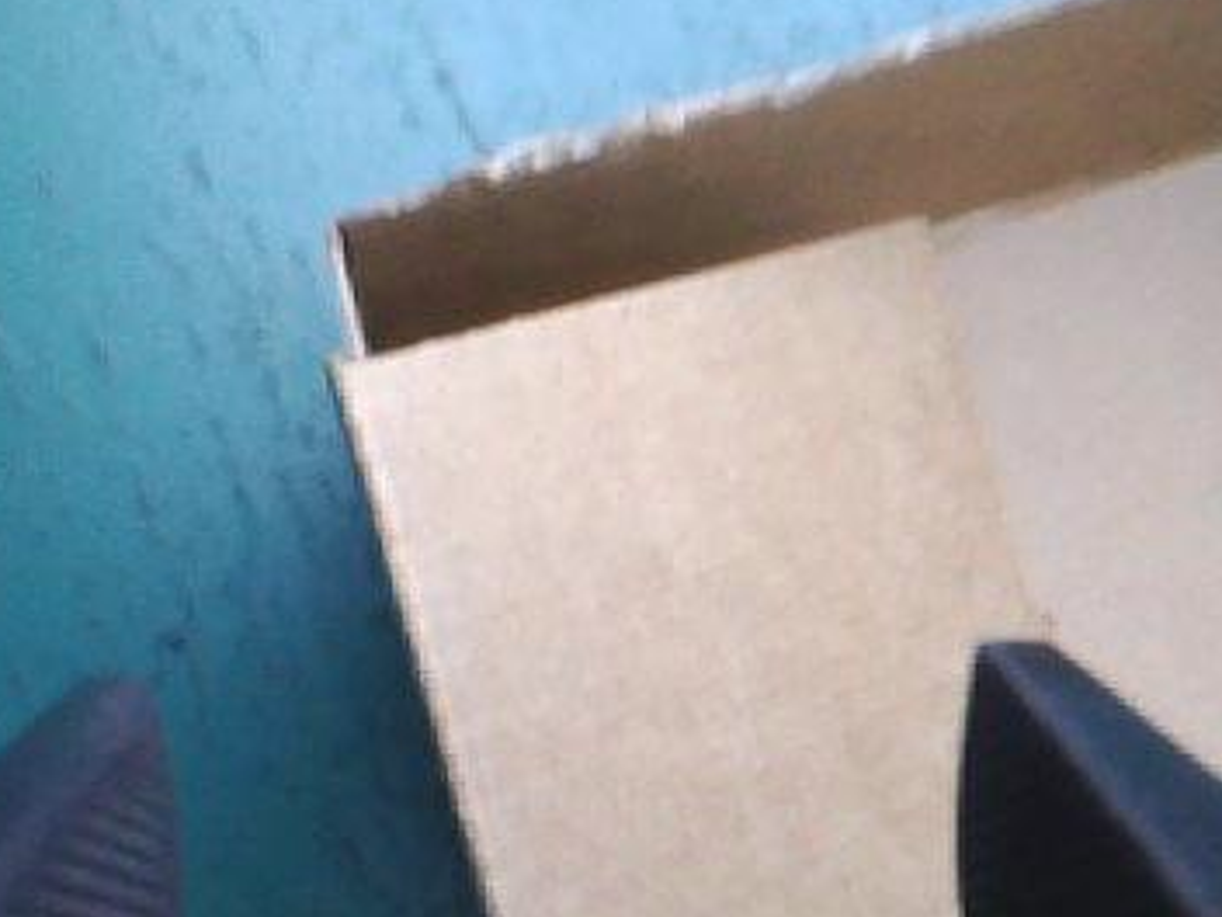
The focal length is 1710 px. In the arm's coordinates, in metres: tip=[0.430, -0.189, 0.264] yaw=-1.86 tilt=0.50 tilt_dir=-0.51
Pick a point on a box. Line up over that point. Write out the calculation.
Box: at (1199, 324)
Going straight down, the gripper lands at: (489, 698)
Offset right in the picture ≈ 0.136 m
Offset up in the picture ≈ 0.053 m
Picture right, in the arm's axes = (cos(yaw), sin(yaw)) = (cos(-1.86), sin(-1.86)) = (-0.285, -0.958)
Picture up, in the arm's axes = (-sin(yaw), cos(yaw)) = (0.958, -0.285)
Move = offset right × picture right + offset up × picture up = 0.136 × (-0.285, -0.958) + 0.053 × (0.958, -0.285) = (0.012, -0.145) m
New position = tip + move = (0.430, -0.189) + (0.012, -0.145) = (0.442, -0.334) m
Distance to move = √(0.012² + (-0.145)²) = 0.145 m
Lined up already (within 0.02 m)? 0.145 ≥ 0.02, so no
